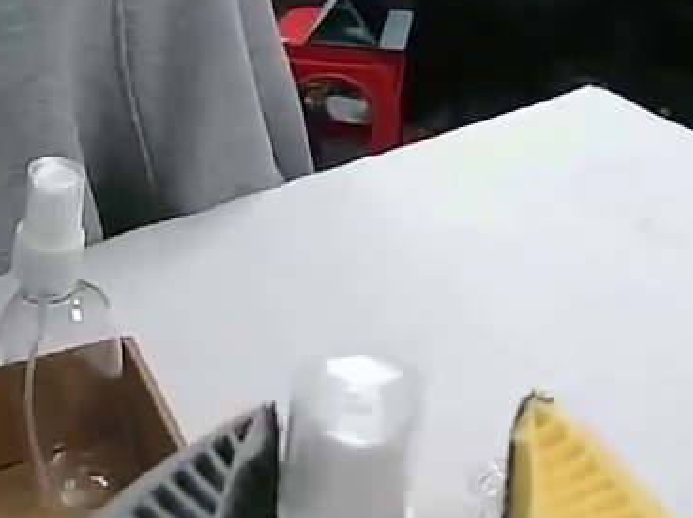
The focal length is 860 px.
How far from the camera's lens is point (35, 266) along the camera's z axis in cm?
31.8

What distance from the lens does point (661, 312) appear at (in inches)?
20.83

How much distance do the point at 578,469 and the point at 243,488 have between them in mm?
43

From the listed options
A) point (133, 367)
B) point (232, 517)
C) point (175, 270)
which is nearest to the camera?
point (232, 517)

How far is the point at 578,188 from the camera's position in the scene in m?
0.65

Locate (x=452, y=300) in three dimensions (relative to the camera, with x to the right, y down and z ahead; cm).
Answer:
(6.6, 2.6, 52.8)

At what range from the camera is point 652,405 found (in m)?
0.46

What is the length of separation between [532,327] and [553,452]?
1.336 feet

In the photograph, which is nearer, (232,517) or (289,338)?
(232,517)

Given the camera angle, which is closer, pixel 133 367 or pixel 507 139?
pixel 133 367

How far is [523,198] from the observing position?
2.076 ft

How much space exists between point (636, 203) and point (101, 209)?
1.263 feet

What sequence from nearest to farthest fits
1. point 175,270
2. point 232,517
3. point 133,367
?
1. point 232,517
2. point 133,367
3. point 175,270

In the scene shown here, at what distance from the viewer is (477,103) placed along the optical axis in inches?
81.85

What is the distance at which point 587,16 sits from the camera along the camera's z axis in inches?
71.62

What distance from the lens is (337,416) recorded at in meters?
0.13

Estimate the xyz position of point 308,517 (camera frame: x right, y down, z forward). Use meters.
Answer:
(-0.006, 0.039, 0.130)

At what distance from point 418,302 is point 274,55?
22.8 cm

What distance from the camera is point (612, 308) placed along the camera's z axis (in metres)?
0.53

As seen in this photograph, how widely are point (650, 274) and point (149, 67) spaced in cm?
35.3

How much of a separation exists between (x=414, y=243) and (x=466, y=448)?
0.18 m

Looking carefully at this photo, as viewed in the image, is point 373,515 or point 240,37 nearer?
point 373,515

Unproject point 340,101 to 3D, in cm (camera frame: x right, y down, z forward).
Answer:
(-1.4, -37.7, 204.2)
